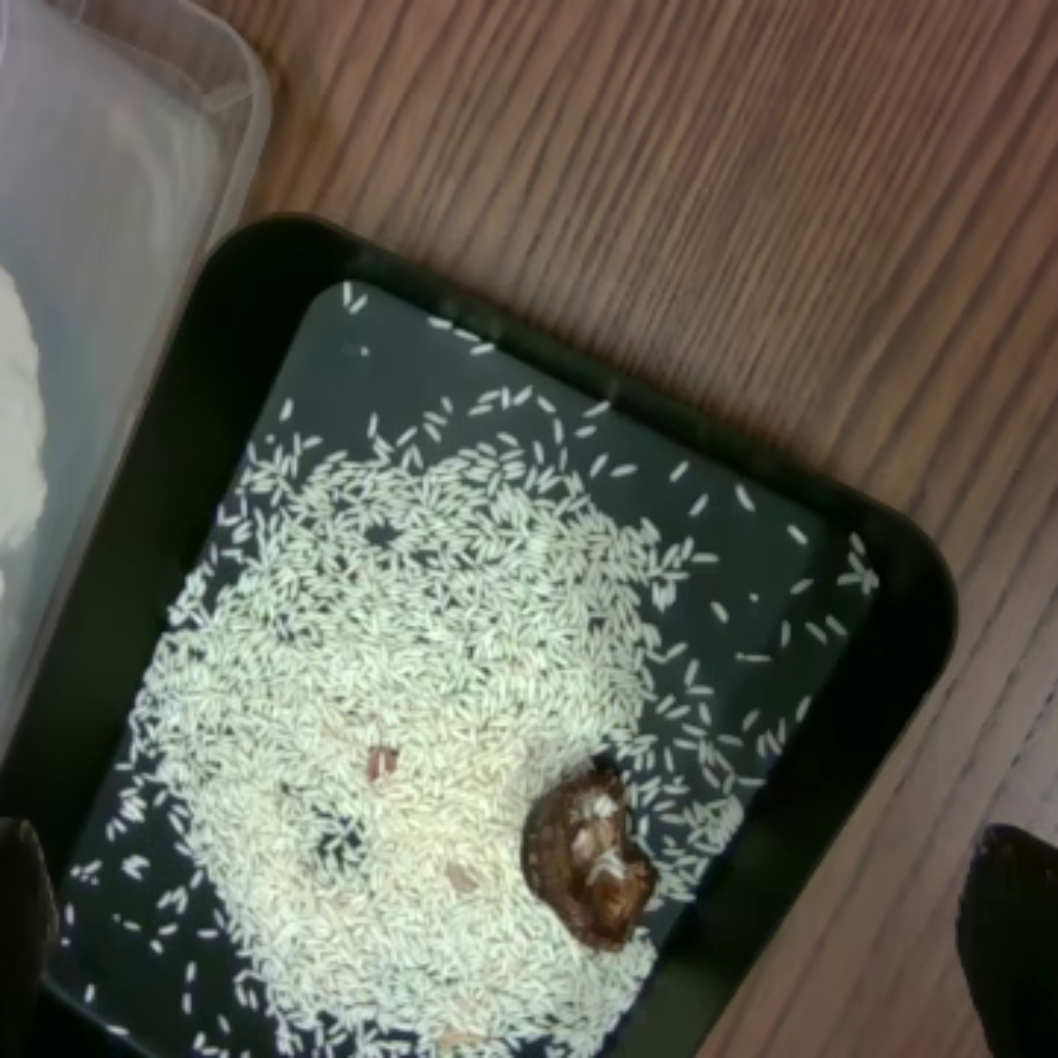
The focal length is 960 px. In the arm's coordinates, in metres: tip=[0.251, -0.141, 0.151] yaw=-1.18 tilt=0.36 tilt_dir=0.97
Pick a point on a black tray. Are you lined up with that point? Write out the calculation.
Black tray: at (289, 260)
Spot straight below the gripper: (624, 583)
Offset right in the image ≈ -0.084 m
Offset up in the image ≈ 0.082 m
Image right, in the arm's axes = (cos(yaw), sin(yaw)) = (cos(-1.18), sin(-1.18)) = (0.381, -0.925)
Image up, in the arm's axes = (-sin(yaw), cos(yaw)) = (0.925, 0.381)
Move = offset right × image right + offset up × image up = -0.084 × (0.381, -0.925) + 0.082 × (0.925, 0.381) = (0.044, 0.109) m
New position = tip + move = (0.251, -0.141) + (0.044, 0.109) = (0.295, -0.032) m
Length of the move = √(0.044² + 0.109²) = 0.118 m
Lined up (within 0.02 m)? 0.118 ≥ 0.02, so no
